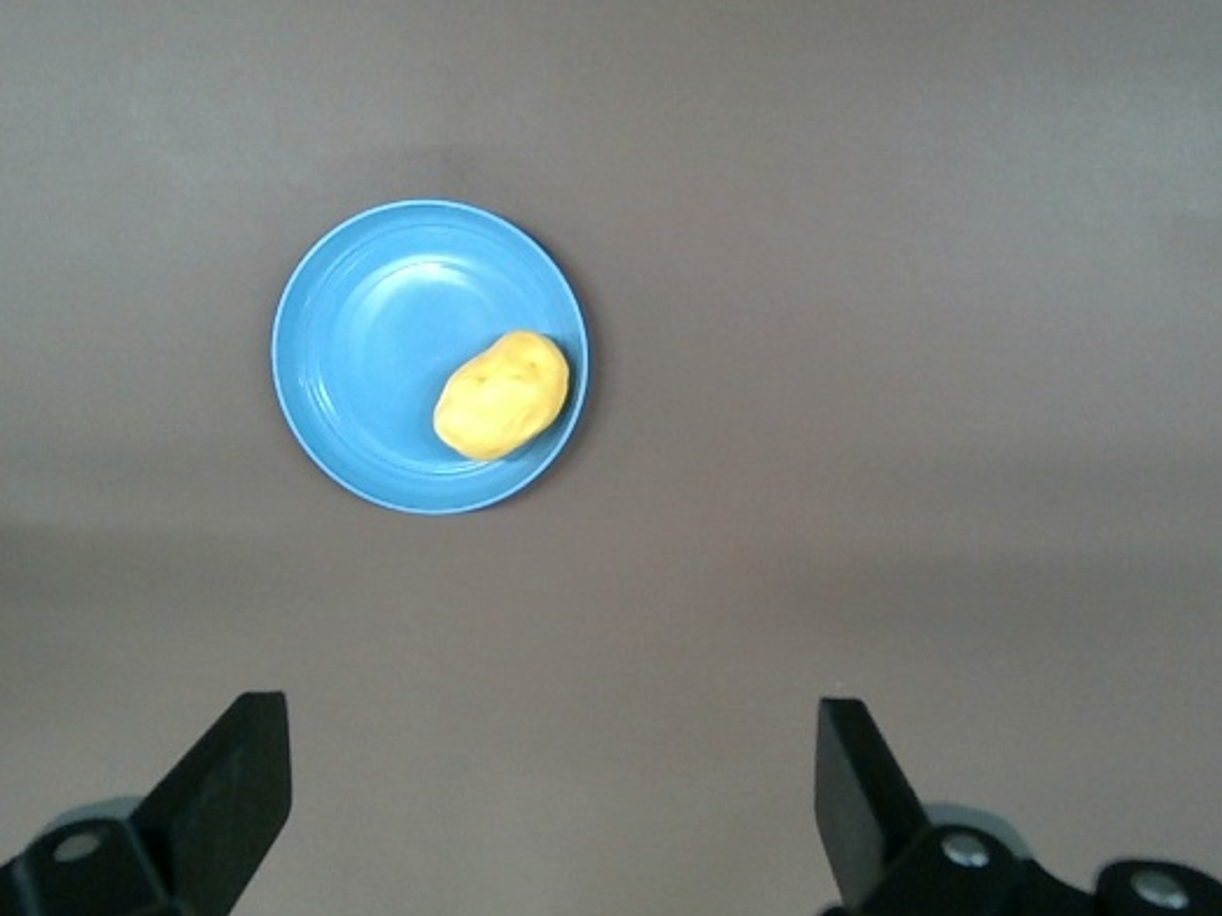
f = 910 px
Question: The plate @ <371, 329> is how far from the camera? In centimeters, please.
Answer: 58.3 cm, roughly.

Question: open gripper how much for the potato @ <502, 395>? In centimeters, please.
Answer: Something like 6.1 cm.

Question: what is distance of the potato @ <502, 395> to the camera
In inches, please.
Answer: Maybe 21.3 in.

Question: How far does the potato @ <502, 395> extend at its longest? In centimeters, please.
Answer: Probably 8.9 cm.

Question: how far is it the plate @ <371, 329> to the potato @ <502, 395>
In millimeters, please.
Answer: My estimate is 108 mm.

